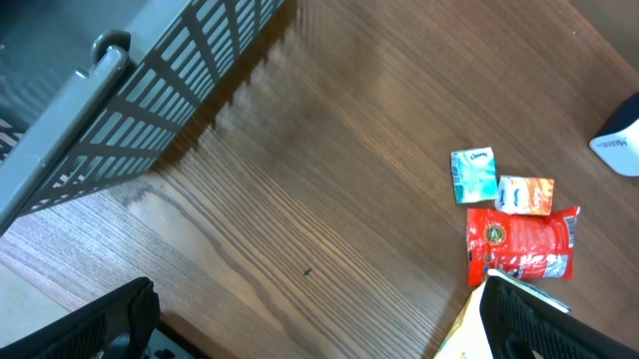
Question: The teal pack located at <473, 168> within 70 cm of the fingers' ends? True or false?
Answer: true

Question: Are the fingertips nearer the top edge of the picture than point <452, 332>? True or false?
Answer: true

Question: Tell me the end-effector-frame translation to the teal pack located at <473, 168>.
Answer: right by 21 cm; down by 11 cm; forward by 33 cm

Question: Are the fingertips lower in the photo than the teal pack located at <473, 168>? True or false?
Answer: true

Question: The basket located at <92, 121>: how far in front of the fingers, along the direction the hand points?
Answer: 11 cm

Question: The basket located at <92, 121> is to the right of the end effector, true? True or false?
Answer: false

